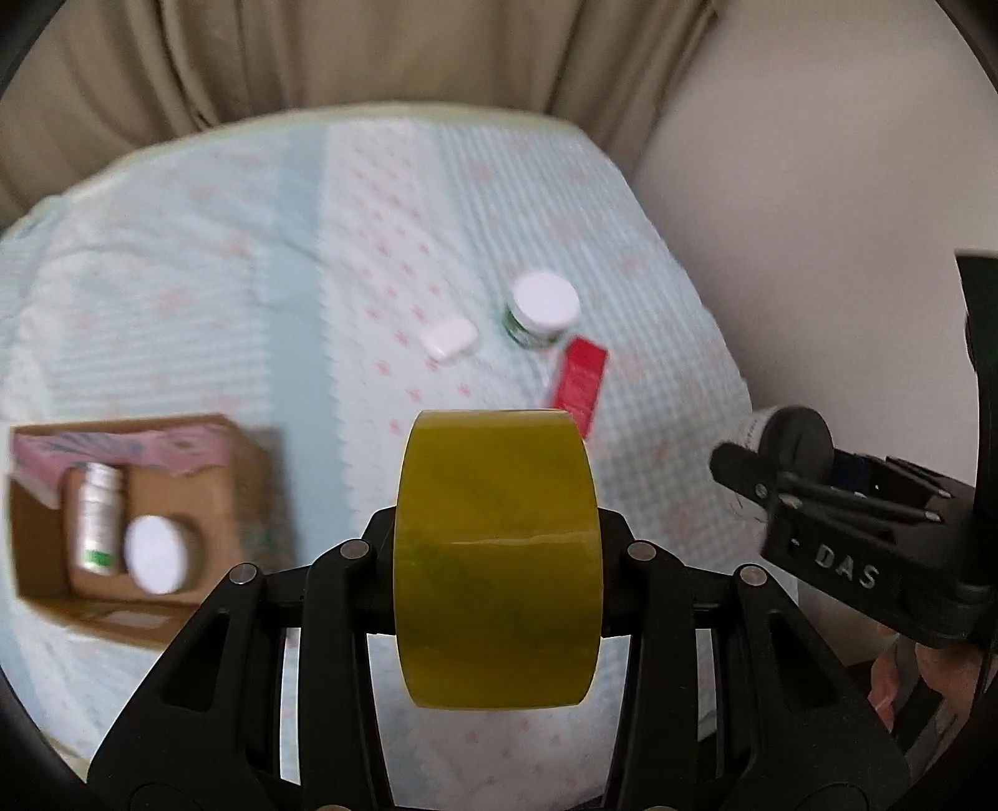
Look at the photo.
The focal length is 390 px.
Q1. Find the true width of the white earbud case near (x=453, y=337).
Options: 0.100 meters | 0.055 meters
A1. 0.055 meters

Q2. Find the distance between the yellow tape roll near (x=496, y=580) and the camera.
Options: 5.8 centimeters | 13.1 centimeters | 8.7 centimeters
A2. 5.8 centimeters

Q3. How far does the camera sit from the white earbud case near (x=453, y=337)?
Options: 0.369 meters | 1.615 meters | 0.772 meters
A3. 0.369 meters

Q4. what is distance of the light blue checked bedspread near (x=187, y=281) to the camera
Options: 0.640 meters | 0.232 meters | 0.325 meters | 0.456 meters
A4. 0.325 meters

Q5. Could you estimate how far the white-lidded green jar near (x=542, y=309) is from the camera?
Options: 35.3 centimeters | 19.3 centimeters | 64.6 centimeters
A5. 35.3 centimeters

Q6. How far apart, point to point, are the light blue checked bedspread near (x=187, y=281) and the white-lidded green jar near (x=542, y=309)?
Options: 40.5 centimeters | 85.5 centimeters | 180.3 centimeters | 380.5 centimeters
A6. 40.5 centimeters

